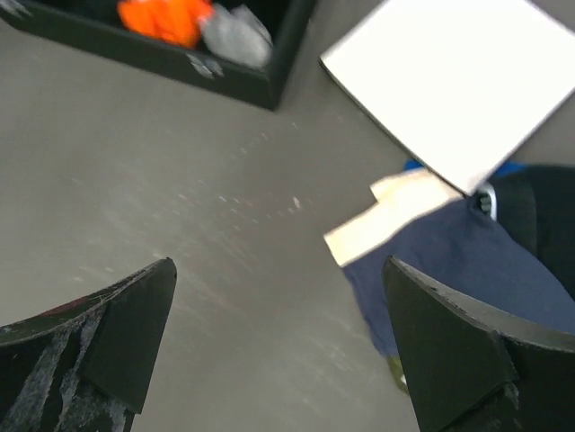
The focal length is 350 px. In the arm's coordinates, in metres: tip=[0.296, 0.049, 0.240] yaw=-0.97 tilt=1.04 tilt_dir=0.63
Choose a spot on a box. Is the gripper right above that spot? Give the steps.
Box: at (55, 20)
Going straight down, the gripper lands at: (293, 273)
Offset right in the picture ~ -0.245 m
Offset up in the picture ~ 0.259 m
Picture right, in the arm's axes = (cos(yaw), sin(yaw)) = (cos(-0.97), sin(-0.97)) = (0.565, -0.825)
Picture up, in the arm's axes = (-sin(yaw), cos(yaw)) = (0.825, 0.565)
Move = offset right * picture right + offset up * picture up = -0.245 * (0.565, -0.825) + 0.259 * (0.825, 0.565) = (0.075, 0.348) m
Goal = tip + move = (0.296, 0.049) + (0.075, 0.348) = (0.371, 0.397) m
Length of the move = sqrt(0.075**2 + 0.348**2) = 0.356 m
Lined up (within 0.02 m)? 0.356 >= 0.02, so no
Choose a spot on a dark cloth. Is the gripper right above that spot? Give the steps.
Dark cloth: at (455, 243)
Going straight down, the gripper lands at: (293, 273)
Offset right in the picture ~ 0.153 m
Offset up in the picture ~ 0.027 m
Picture right, in the arm's axes = (cos(yaw), sin(yaw)) = (cos(-0.97), sin(-0.97)) = (0.565, -0.825)
Picture up, in the arm's axes = (-sin(yaw), cos(yaw)) = (0.825, 0.565)
Move = offset right * picture right + offset up * picture up = 0.153 * (0.565, -0.825) + 0.027 * (0.825, 0.565) = (0.109, -0.111) m
Goal = tip + move = (0.296, 0.049) + (0.109, -0.111) = (0.405, -0.062) m
Length of the move = sqrt(0.109**2 + (-0.111)**2) = 0.156 m
Lined up (within 0.02 m)? 0.156 >= 0.02, so no
